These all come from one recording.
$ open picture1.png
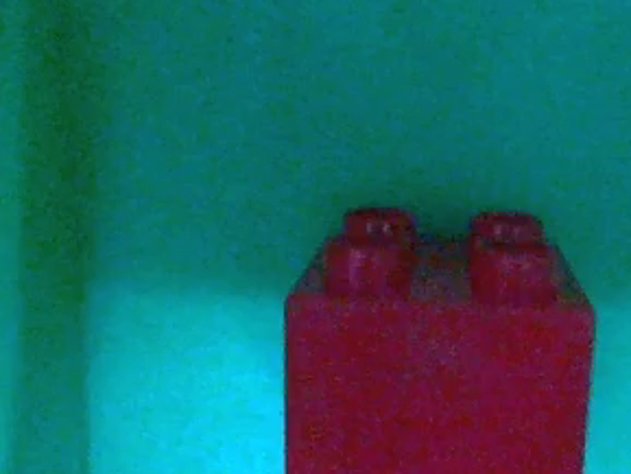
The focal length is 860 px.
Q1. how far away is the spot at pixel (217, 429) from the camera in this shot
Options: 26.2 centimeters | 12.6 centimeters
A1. 12.6 centimeters

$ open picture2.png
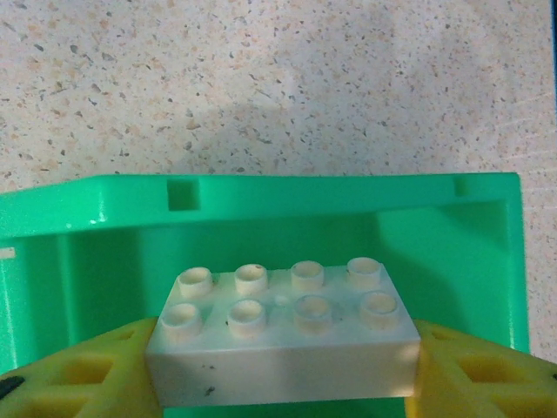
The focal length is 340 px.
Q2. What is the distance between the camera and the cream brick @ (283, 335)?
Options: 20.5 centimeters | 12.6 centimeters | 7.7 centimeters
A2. 7.7 centimeters

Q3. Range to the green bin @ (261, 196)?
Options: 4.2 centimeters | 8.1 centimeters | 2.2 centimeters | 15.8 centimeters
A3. 8.1 centimeters

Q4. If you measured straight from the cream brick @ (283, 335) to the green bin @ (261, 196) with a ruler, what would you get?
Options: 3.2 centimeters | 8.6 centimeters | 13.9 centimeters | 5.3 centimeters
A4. 3.2 centimeters

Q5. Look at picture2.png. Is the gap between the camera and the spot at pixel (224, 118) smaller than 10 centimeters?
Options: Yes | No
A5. No

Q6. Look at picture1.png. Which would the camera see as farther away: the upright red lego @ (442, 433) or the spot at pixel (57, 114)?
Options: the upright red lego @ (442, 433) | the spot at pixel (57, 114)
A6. the spot at pixel (57, 114)

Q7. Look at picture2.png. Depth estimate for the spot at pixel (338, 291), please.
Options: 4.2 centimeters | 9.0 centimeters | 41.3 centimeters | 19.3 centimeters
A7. 9.0 centimeters

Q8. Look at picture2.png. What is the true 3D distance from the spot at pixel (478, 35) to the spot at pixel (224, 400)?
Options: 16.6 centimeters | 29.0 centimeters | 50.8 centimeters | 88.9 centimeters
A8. 29.0 centimeters

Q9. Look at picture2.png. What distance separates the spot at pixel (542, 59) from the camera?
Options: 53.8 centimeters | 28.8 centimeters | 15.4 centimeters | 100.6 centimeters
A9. 28.8 centimeters

